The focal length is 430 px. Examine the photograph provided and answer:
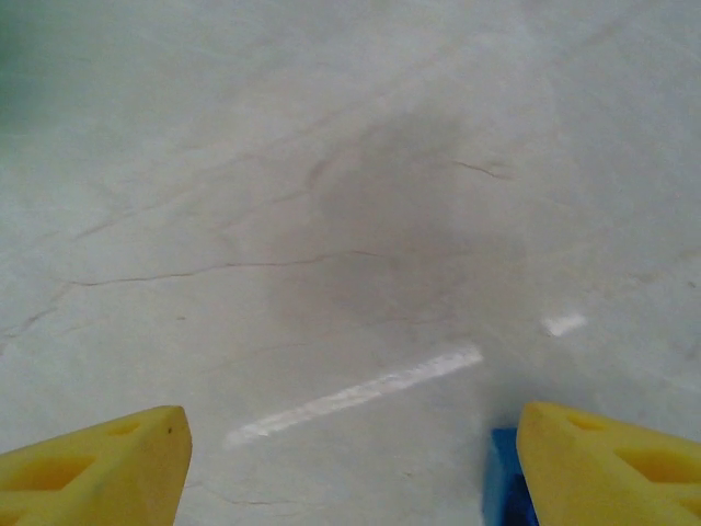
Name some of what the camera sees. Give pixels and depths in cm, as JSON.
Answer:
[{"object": "blue brick", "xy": [502, 486], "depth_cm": 12.7}]

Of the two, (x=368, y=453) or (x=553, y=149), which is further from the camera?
(x=368, y=453)

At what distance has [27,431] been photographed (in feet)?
0.541

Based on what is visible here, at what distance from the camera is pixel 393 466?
0.148 m

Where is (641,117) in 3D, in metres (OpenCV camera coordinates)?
(0.078, -0.039, 0.112)

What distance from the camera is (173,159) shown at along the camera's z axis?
0.131 m

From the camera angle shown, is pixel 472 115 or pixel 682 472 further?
pixel 472 115

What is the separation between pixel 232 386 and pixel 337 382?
0.037 metres

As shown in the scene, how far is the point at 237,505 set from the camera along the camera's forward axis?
0.161 meters

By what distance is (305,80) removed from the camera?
12.1 cm

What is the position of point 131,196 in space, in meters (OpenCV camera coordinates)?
(-0.068, -0.022, 0.136)

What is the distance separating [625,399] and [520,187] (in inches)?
2.92

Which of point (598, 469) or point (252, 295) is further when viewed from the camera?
point (252, 295)

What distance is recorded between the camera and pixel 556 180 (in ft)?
0.390

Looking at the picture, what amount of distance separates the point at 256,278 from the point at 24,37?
0.327 ft

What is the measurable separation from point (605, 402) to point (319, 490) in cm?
10.1

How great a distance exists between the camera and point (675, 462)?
2.69 inches

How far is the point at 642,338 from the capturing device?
126 mm
